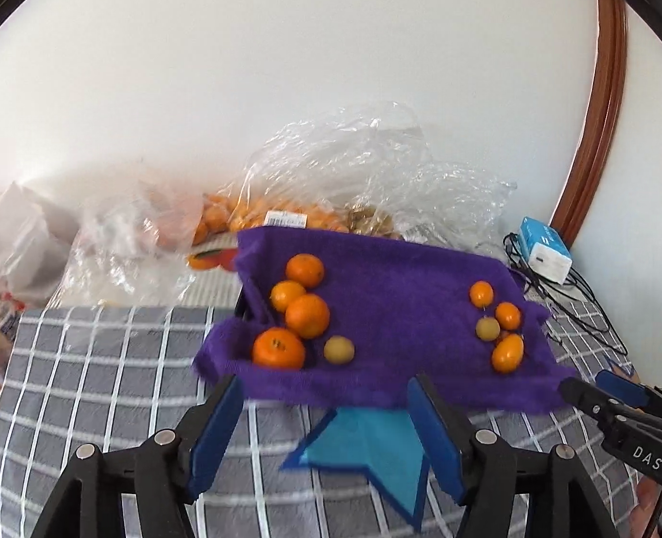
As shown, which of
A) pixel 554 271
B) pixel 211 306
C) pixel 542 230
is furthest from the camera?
pixel 542 230

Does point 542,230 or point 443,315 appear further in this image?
point 542,230

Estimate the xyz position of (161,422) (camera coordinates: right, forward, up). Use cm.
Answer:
(-13.1, 17.6, -11.5)

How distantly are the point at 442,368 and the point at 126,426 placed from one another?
0.28 metres

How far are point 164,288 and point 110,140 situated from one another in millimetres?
312

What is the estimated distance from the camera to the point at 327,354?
0.785 ft

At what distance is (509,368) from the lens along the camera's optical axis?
0.24m

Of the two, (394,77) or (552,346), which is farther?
(394,77)

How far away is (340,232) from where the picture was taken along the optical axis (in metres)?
0.36

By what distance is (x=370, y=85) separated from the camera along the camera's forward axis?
15.00 inches

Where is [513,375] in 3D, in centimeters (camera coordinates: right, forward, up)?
(19.3, 25.1, -10.6)

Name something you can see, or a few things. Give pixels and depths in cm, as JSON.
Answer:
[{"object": "oval orange fruit", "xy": [507, 352], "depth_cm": 24.5}, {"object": "small yellow-brown fruit", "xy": [338, 349], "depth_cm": 23.9}, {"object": "purple towel", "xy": [392, 304], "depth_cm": 31.5}]

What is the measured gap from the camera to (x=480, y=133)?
440mm

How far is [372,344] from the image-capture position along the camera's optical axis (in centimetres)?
26.8

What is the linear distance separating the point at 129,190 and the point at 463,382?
1.397 feet

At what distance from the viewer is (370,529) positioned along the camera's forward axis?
5.37 inches

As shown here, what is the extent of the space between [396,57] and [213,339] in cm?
44.8

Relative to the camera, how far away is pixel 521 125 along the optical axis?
430 millimetres
